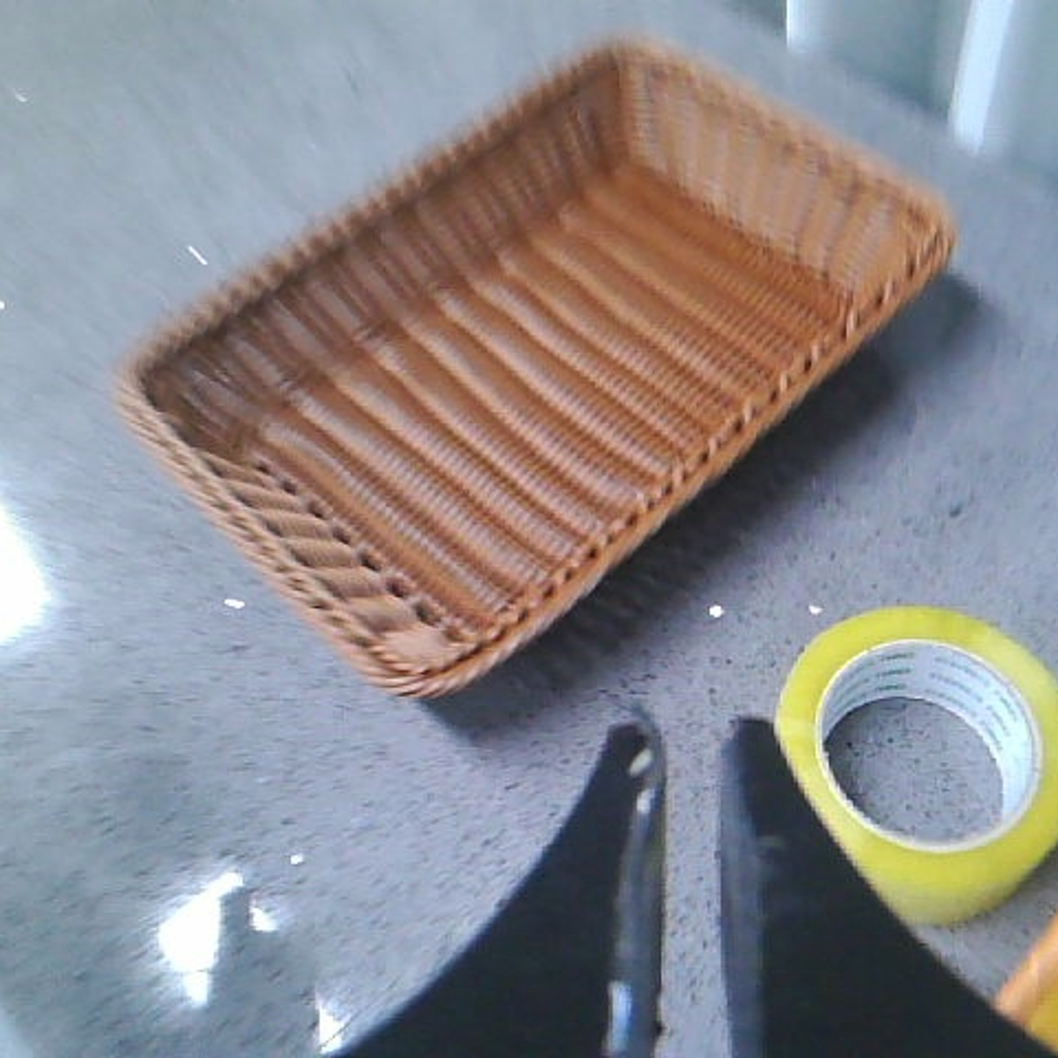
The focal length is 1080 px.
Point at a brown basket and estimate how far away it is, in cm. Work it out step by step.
Position in the image: (450, 406)
Edges: (258, 563), (775, 108)
Apparent size = sqrt((775 - 258)^2 + (563 - 108)^2) = 689 px
Physical size ≈ 32.6 cm
Depth = focal length * physical size / apparent size = 1080 * 32.6 / 689 = 51.1 cm
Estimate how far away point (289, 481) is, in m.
0.513
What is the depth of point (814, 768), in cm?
39.5
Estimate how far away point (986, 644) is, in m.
0.416
